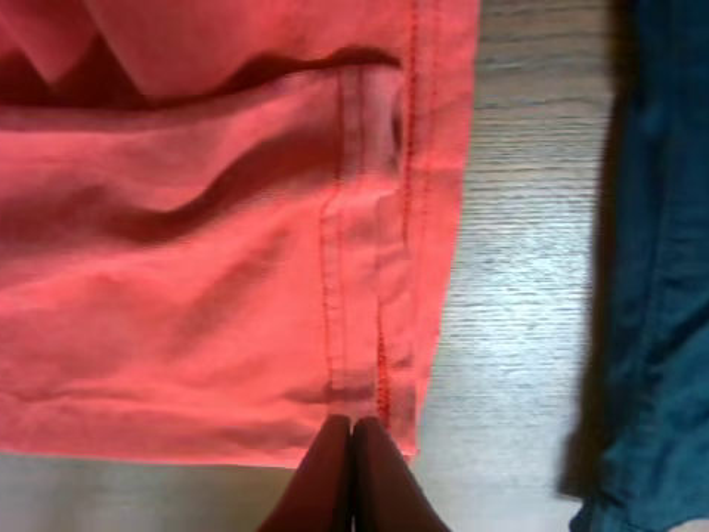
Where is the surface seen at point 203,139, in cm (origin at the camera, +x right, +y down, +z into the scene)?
(-4.4, -3.7, 13.8)

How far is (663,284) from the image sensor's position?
155 millimetres

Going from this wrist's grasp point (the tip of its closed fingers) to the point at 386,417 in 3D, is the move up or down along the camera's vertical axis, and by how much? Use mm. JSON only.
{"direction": "down", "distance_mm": 30}

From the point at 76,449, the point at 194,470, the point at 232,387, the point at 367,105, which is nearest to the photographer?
the point at 367,105

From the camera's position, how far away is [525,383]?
0.682 ft

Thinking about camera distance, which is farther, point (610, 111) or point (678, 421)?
point (678, 421)

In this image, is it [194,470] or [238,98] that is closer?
[238,98]

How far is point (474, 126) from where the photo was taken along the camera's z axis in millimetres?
149

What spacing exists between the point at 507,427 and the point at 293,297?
125mm

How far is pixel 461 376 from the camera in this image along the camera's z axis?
0.672 ft

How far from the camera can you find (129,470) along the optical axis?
233 millimetres

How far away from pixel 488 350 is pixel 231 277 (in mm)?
107

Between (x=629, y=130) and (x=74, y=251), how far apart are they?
17.5 cm

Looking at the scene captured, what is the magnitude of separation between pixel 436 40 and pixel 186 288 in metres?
0.113

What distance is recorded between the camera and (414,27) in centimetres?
13.0

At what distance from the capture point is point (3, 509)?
24.8 centimetres

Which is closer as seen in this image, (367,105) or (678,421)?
(367,105)

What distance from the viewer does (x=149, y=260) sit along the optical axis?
15.5cm

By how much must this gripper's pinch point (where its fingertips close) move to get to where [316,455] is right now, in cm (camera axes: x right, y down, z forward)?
(-0.5, -0.5, -2.1)

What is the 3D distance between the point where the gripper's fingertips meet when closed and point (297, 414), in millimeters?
115

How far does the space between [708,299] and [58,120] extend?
0.205m

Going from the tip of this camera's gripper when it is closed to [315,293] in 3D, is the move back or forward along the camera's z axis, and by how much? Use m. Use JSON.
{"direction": "forward", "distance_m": 0.074}

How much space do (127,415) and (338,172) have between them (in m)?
0.145

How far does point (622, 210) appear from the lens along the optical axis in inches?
6.08

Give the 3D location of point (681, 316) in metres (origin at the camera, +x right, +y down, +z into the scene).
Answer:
(0.107, 0.017, 0.157)

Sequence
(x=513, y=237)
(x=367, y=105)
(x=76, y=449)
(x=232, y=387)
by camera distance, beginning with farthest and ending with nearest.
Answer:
(x=76, y=449)
(x=232, y=387)
(x=513, y=237)
(x=367, y=105)

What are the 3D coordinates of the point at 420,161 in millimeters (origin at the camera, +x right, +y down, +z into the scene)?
(20, -32, 149)
